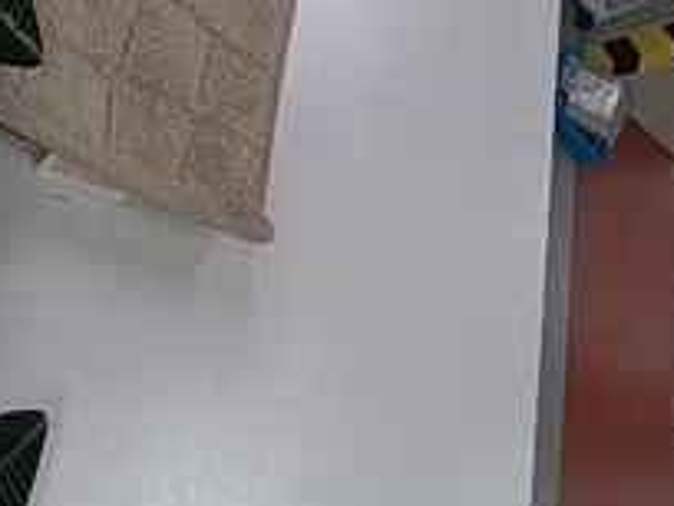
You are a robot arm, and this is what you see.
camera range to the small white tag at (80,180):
20.9 cm
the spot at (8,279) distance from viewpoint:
19.4 cm
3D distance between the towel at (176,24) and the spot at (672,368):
270.7 cm
